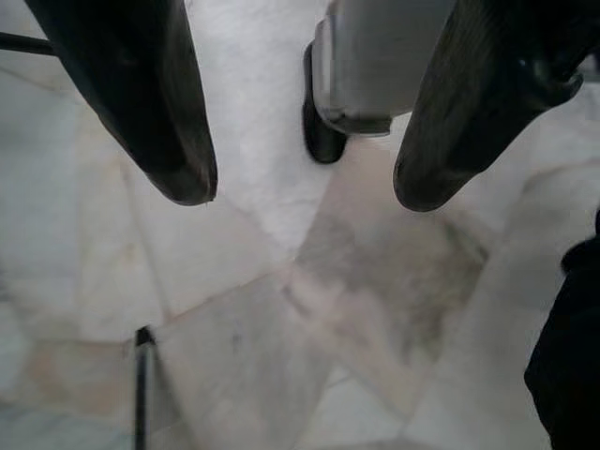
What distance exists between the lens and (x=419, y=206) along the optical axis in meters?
0.101

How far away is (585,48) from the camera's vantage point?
6.0 centimetres

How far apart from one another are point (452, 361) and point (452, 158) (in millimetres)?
671

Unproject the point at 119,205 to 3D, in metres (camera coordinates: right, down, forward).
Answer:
(-0.295, -0.043, 0.612)

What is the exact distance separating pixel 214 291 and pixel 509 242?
507 mm

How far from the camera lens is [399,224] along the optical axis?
62.8cm

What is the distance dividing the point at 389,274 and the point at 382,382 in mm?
191

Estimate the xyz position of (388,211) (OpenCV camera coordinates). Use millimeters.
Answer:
(147, -34, 626)

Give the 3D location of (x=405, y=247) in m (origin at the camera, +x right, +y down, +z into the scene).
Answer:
(0.177, 0.025, 0.632)

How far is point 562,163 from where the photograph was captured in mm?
630

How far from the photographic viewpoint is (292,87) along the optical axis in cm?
60.0

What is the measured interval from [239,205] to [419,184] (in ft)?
1.774

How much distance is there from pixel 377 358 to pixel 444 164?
2.050ft

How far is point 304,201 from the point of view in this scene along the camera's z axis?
0.619 metres

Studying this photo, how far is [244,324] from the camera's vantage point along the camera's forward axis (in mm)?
633

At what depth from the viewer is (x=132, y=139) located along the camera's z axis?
0.067m

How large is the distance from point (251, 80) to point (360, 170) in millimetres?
226

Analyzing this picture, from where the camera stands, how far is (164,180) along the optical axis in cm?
8.1
